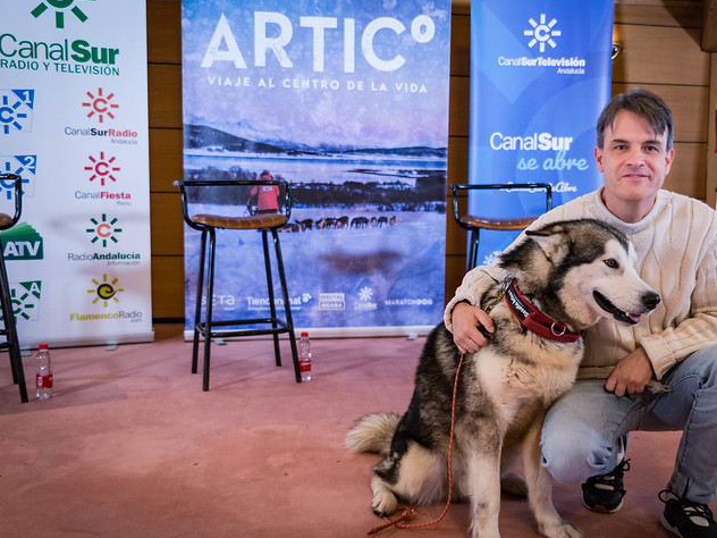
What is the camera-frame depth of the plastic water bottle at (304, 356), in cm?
342.4
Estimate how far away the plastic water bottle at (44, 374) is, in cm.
302.3
